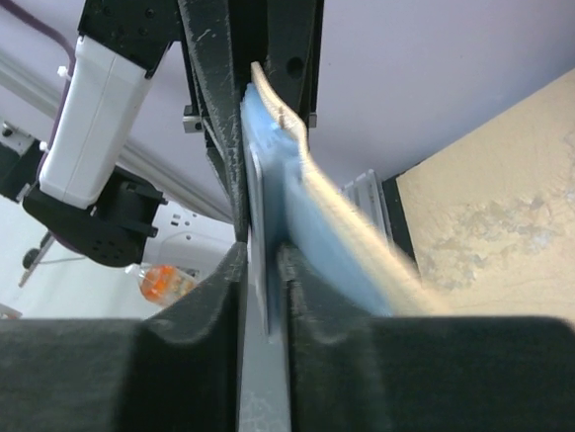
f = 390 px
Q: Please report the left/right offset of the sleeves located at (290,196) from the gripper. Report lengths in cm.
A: Right 0.9 centimetres
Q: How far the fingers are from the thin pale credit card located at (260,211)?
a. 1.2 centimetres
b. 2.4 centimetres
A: b
